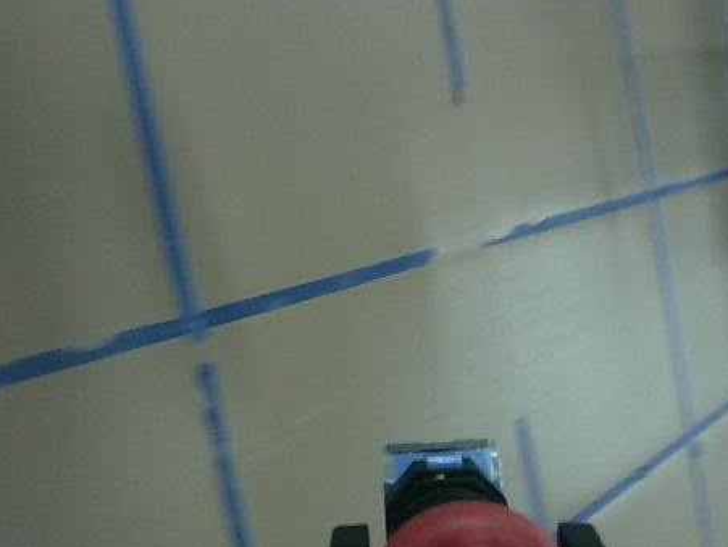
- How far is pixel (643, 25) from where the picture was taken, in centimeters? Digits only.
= 72.9
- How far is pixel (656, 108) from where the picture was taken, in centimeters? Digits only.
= 73.2
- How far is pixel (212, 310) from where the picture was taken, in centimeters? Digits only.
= 43.7
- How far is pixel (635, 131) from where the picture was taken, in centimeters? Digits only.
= 70.4
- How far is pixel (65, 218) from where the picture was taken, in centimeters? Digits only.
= 38.3
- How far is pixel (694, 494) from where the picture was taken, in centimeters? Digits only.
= 72.9
